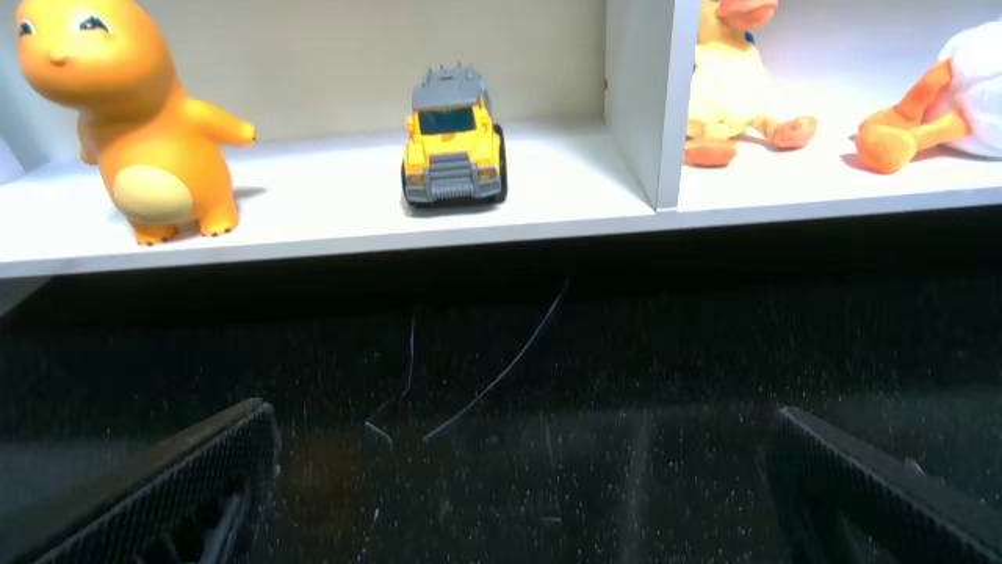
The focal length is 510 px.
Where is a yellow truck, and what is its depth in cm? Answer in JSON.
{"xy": [454, 171], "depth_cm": 30.4}
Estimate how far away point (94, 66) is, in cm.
25.1
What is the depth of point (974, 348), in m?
0.311
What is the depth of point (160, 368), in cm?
36.3
